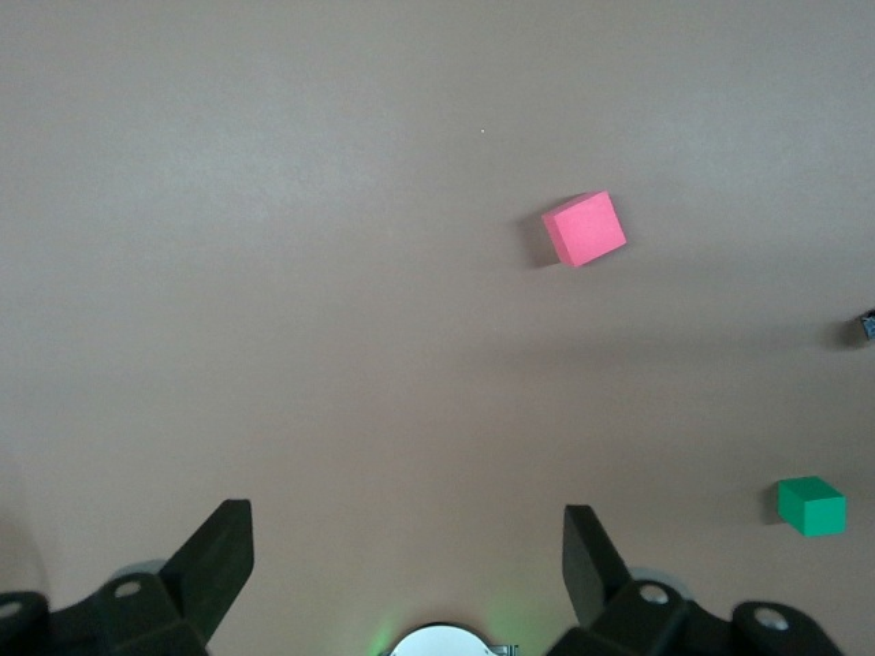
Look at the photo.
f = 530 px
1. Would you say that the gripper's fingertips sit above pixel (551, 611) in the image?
yes
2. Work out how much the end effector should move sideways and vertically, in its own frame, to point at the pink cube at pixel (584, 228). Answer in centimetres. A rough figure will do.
right: 16; up: 14
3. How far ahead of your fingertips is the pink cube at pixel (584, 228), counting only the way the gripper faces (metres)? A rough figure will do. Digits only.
0.39
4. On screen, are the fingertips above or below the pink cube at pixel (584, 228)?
below
